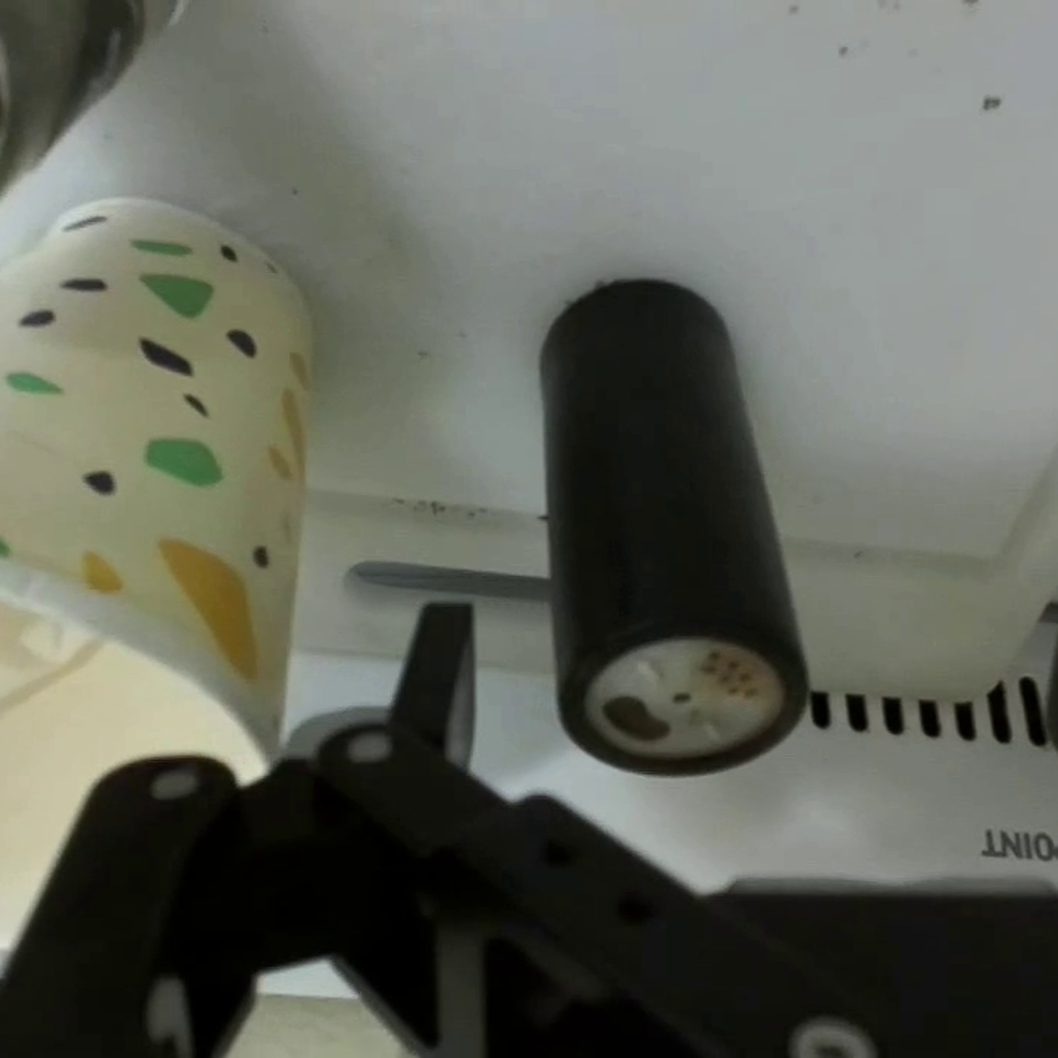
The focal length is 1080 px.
How far should the jaws open to grab the black cylinder at (x=682, y=688)? Measure in metres. Answer: 0.037 m
Let me know the depth of the black cylinder at (x=682, y=688). Measure in metres. Answer: 0.159 m
